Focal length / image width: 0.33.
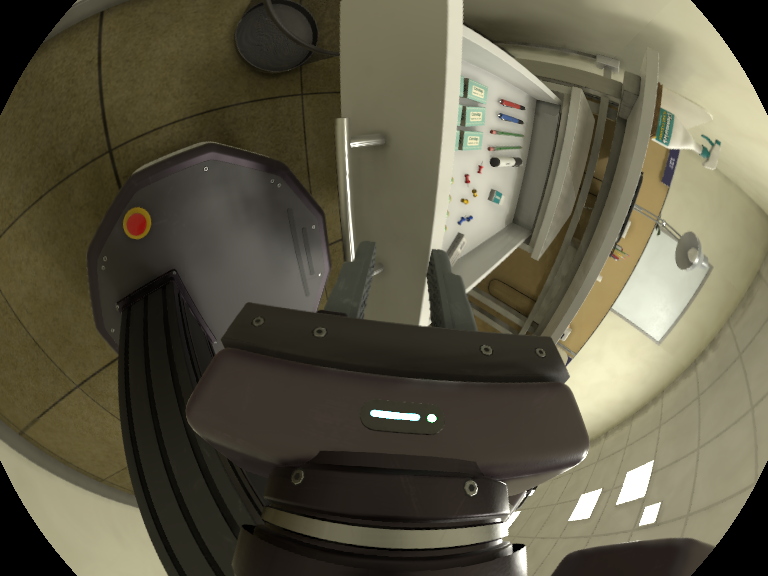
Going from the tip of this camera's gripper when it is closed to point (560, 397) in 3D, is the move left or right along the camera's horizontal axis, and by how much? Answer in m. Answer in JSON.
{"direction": "right", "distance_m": 0.039}

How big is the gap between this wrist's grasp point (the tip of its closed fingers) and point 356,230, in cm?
12.1

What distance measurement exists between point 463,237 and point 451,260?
1.71 inches

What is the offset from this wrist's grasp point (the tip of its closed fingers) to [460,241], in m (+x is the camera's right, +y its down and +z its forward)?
(0.114, -0.057, 0.236)

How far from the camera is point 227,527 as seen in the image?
95mm

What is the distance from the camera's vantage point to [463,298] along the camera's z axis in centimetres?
11.4

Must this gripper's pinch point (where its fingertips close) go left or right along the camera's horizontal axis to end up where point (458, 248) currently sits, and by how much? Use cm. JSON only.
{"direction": "right", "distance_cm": 11.2}

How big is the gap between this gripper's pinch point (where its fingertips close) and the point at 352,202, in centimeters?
6.5

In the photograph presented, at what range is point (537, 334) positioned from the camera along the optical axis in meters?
1.167

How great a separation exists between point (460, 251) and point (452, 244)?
23 mm

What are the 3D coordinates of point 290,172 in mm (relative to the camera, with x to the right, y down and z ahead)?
(-161, -199, 386)

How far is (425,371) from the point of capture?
0.064 meters

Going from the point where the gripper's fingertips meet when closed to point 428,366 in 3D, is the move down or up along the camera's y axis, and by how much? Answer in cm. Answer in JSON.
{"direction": "down", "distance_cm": 4.0}

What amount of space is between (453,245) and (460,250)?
2.0 centimetres

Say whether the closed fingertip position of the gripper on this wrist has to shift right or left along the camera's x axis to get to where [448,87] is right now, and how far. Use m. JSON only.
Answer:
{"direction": "right", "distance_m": 0.029}

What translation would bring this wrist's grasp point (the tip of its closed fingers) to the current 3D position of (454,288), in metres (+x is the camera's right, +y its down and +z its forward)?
(0.022, 0.019, -0.042)

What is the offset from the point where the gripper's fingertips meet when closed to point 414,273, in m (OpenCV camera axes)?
(0.016, 0.006, 0.066)

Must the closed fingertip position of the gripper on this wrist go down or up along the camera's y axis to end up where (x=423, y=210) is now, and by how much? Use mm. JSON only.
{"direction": "up", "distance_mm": 40}

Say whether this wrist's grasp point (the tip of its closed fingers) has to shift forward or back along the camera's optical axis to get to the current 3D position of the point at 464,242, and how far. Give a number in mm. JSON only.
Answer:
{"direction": "forward", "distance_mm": 248}

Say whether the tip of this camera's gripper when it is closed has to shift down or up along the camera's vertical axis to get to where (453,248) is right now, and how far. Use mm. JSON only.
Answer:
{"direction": "up", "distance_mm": 46}
